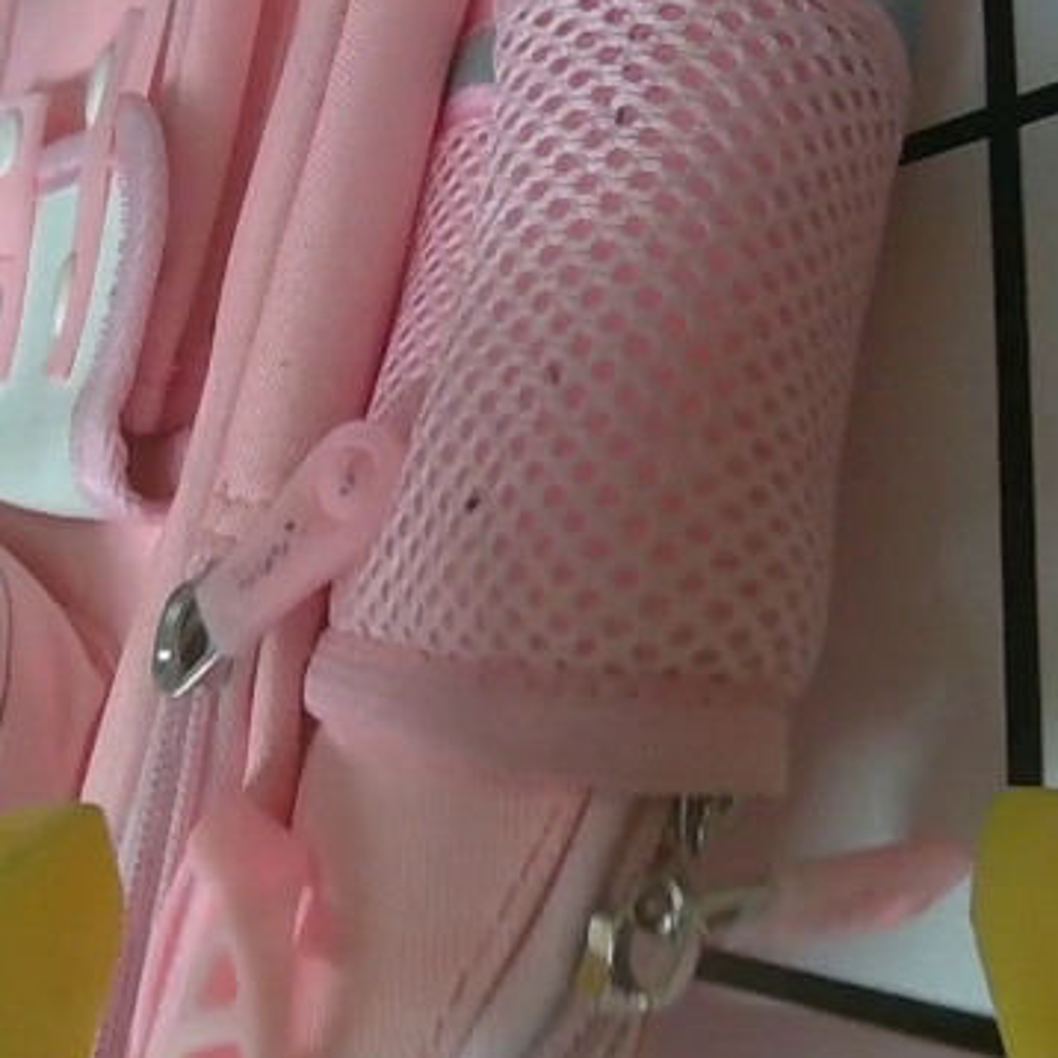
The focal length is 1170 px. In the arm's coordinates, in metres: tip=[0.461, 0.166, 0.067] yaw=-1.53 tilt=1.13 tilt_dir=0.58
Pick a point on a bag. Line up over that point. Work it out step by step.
Bag: pixel (299, 391)
Spot straight below the gripper: (550, 857)
Offset right in the image ≈ -0.031 m
Offset up in the image ≈ 0.051 m
Image right, in the arm's axes = (cos(yaw), sin(yaw)) = (cos(-1.53), sin(-1.53)) = (0.041, -0.999)
Image up, in the arm's axes = (-sin(yaw), cos(yaw)) = (0.999, 0.041)
Move = offset right * image right + offset up * image up = -0.031 * (0.041, -0.999) + 0.051 * (0.999, 0.041) = (0.050, 0.033) m
Goal = tip + move = (0.461, 0.166) + (0.050, 0.033) = (0.511, 0.199) m
Length of the move = sqrt(0.050^2 + 0.033^2) = 0.060 m
Lined up already (within 0.02 m)? 0.060 >= 0.02, so no
